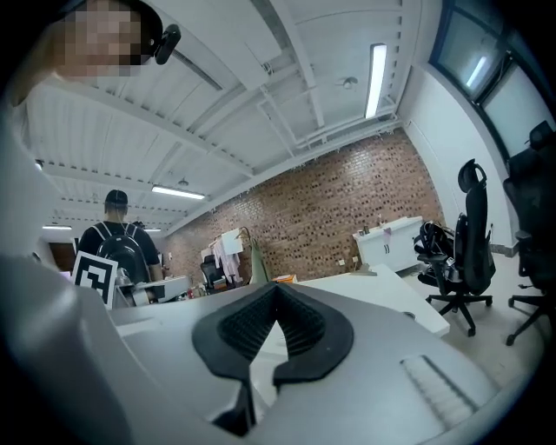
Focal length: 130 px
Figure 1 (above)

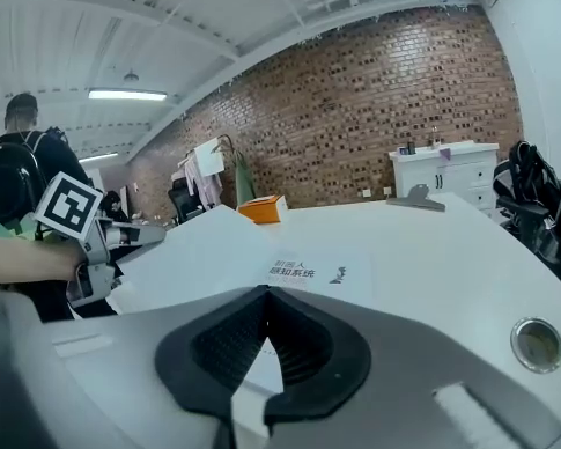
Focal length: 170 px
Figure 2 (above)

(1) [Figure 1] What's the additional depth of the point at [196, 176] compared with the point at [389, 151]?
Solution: 2.5 ft.
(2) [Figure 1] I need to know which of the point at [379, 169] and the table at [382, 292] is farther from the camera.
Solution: The point at [379, 169].
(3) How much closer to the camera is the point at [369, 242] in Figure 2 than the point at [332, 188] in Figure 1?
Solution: 6.4 ft.
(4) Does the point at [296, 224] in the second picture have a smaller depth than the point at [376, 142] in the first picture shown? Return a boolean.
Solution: True
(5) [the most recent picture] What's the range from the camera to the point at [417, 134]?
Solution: 4.8 ft.
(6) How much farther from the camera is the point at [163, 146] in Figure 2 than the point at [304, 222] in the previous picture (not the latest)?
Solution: 2.6 ft.
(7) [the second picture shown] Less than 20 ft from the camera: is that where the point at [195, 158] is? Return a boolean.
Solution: True
